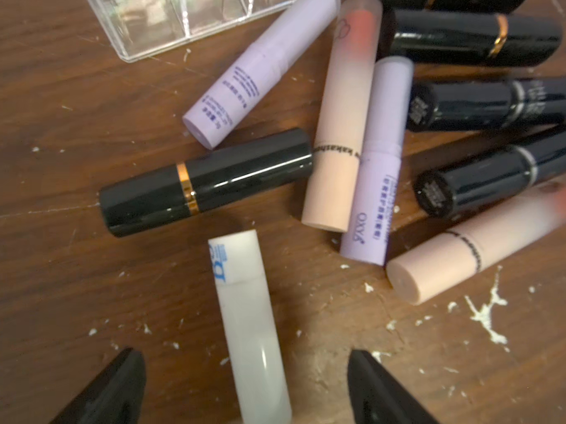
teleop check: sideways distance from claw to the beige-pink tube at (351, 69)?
Right by 4.6 centimeters.
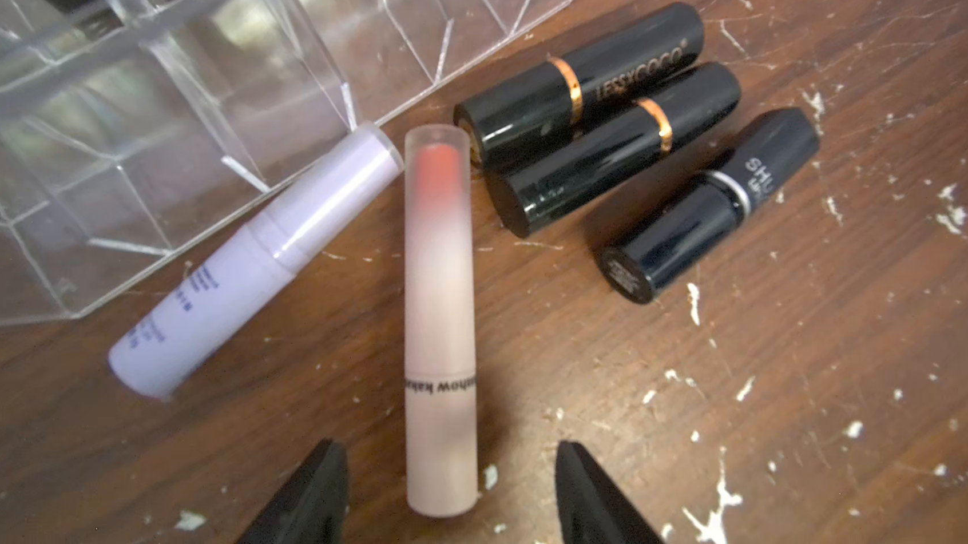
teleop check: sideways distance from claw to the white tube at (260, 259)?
Left by 4.6 centimeters.
